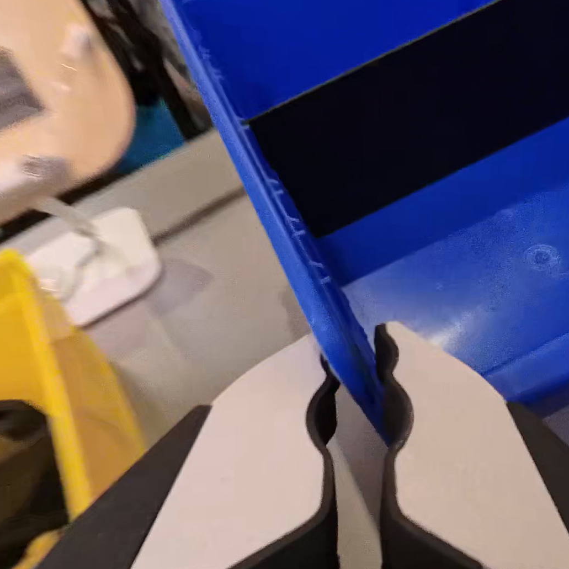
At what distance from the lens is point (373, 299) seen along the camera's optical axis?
217mm

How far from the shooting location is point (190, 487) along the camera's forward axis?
0.245 ft

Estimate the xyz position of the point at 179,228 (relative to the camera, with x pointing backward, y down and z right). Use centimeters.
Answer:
(-49.0, -4.9, -9.8)

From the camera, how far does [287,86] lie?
0.323m

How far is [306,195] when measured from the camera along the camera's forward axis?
231 mm

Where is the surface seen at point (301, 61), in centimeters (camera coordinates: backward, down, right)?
(-31.7, -13.7, 1.6)

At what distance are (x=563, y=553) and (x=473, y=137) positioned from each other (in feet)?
0.717

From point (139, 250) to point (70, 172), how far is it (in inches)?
5.27

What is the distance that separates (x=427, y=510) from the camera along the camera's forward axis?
6.3cm

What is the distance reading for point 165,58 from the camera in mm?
2331

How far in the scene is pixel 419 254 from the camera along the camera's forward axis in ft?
0.731

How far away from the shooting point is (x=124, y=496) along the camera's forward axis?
75 mm

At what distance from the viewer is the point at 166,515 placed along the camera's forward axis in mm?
70

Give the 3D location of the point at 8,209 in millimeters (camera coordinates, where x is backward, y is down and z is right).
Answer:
(-344, -43, -174)

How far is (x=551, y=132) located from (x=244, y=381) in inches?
8.99
